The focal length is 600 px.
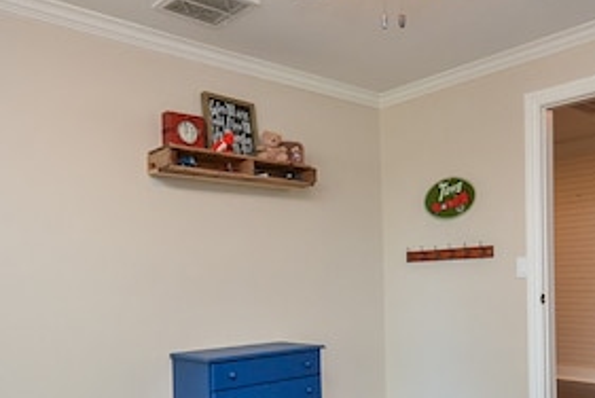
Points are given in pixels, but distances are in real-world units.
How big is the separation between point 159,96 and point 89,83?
1.31ft

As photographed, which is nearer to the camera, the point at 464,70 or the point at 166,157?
the point at 166,157

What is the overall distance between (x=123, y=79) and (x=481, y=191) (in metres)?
2.30

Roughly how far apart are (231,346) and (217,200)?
0.89 metres

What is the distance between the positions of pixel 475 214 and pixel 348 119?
1.18m

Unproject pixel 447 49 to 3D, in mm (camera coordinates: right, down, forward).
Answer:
(921, -880, 3853)

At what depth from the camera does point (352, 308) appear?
4312 millimetres

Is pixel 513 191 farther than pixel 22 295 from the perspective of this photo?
Yes

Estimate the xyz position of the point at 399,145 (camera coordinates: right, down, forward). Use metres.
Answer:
(0.76, -0.37, 4.60)

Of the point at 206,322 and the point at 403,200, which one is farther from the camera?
the point at 403,200

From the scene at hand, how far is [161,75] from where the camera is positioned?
3572mm

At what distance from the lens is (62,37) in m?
3.23

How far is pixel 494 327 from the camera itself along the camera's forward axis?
379cm

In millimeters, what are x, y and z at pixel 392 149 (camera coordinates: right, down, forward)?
(720, -345, 4636)

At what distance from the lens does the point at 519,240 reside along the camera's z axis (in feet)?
12.2

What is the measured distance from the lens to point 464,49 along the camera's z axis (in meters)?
3.86

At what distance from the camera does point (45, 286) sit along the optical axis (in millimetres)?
2951

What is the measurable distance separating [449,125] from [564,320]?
140 inches

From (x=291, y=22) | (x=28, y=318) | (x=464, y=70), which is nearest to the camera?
(x=28, y=318)

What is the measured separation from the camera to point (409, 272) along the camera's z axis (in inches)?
173

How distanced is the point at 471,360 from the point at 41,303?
267 cm

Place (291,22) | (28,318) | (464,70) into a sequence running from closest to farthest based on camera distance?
(28,318) → (291,22) → (464,70)

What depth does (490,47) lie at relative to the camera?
3.83 metres
